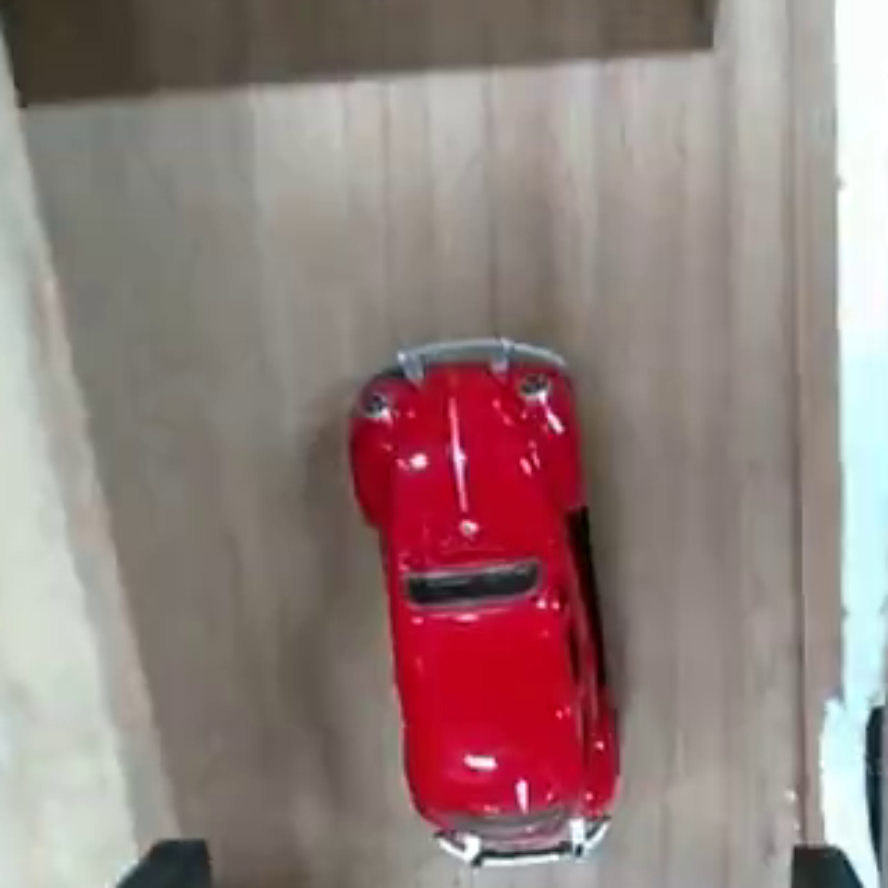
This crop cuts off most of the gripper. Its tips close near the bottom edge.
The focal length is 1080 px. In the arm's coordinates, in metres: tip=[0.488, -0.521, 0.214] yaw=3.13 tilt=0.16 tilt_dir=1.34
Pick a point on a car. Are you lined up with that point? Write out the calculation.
Car: pixel (482, 640)
Going straight down, the gripper lands at: (535, 701)
Gap right in the picture ≈ -0.010 m
Gap up in the picture ≈ 0.013 m
Picture right, in the arm's axes = (cos(yaw), sin(yaw)) = (cos(3.13), sin(3.13)) = (-1.000, 0.012)
Picture up, in the arm's axes = (-sin(yaw), cos(yaw)) = (-0.012, -1.000)
Move = gap right × picture right + gap up × picture up = -0.010 × (-1.000, 0.012) + 0.013 × (-0.012, -1.000) = (0.010, -0.013) m
Goal = tip + move = (0.488, -0.521) + (0.010, -0.013) = (0.498, -0.534) m
Distance to move = √(0.010² + (-0.013)²) = 0.016 m
Lined up (within 0.02 m)? 0.016 < 0.02, so yes
